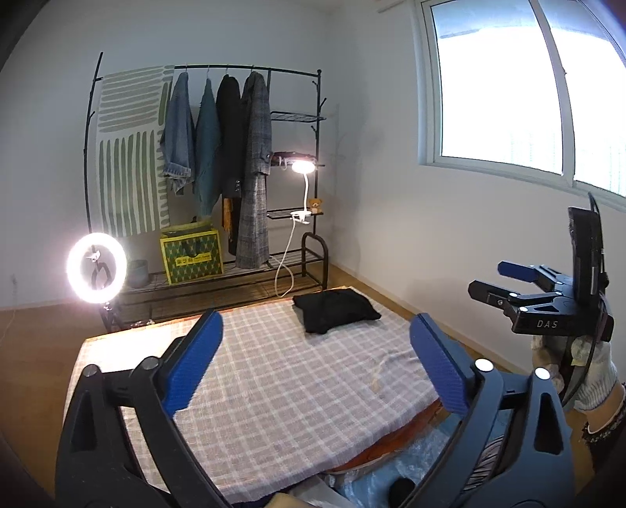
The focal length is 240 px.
Is the worktop at <274, 391> or the folded black garment at <335, 312> the nearer one?
worktop
Which of these is closer to the viewer: point <294, 236> or point <417, 278>?
point <417, 278>
How far does the folded black garment at <335, 312> sit from the worktop at <274, 391> (centimeters)? Leave out the unit.
37.4
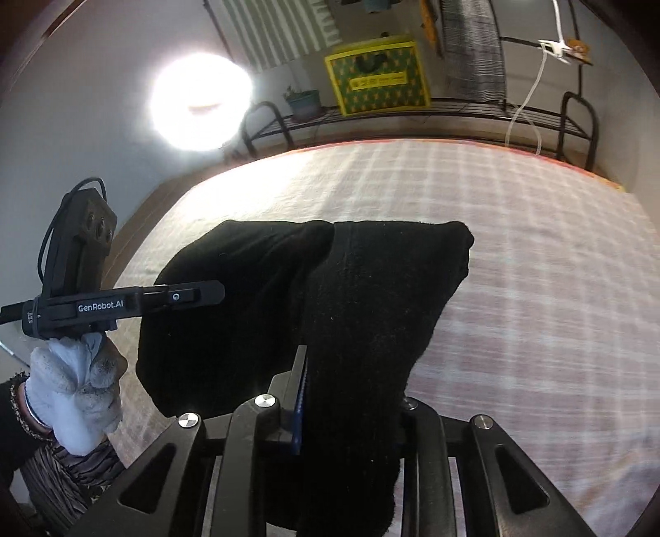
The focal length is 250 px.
Is the yellow-and-green patterned box at <378, 78> or the bright round lamp at <202, 103> the nearer one?
bright round lamp
Which of these is closer to the viewer: the small potted plant at <305, 101> or the black metal rack at <433, 108>?
black metal rack
How far does the black metal rack at <433, 108> sit from the bright round lamp at <202, 103> (centimeters)? Leave out the unit.
78.4
